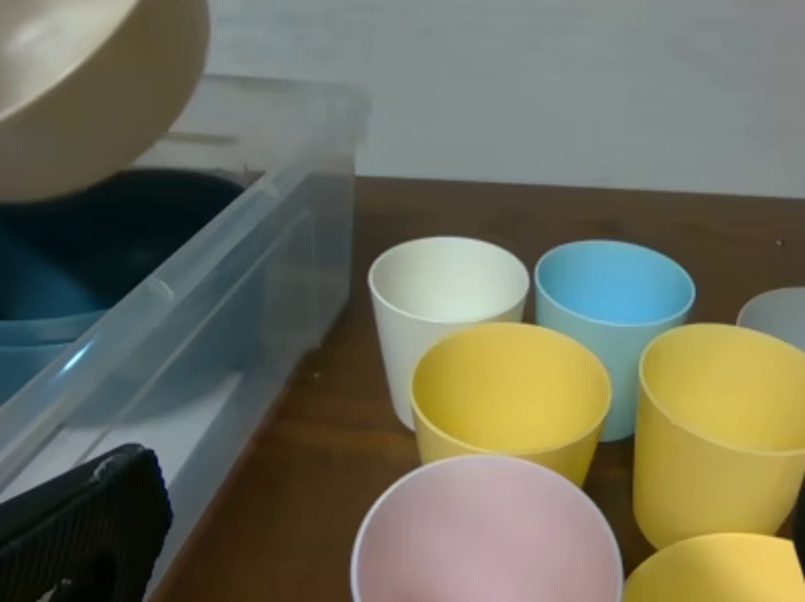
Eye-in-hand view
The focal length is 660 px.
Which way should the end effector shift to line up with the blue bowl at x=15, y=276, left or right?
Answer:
Left.
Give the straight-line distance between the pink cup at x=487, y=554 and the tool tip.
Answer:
5.9 in.
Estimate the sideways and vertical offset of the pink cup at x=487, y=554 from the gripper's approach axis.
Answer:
0.2 in right and 4.6 in down.
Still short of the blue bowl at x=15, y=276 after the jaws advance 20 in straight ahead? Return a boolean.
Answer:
False
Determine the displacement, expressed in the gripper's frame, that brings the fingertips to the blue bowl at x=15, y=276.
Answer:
10.0 in left, 3.3 in down and 9.9 in forward.
